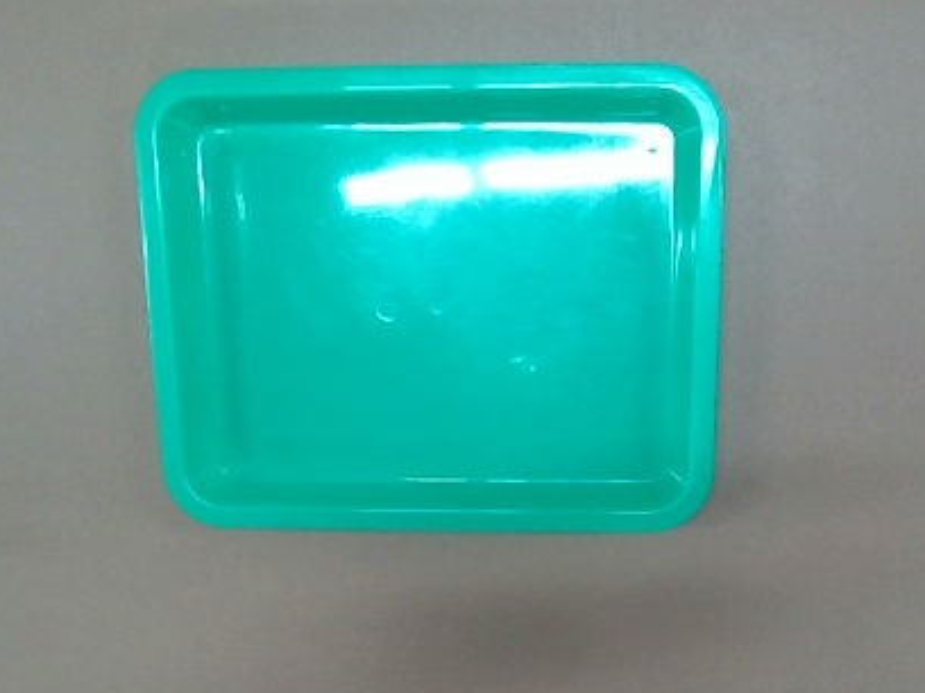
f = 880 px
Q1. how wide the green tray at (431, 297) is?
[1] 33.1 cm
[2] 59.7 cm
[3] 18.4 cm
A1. 1

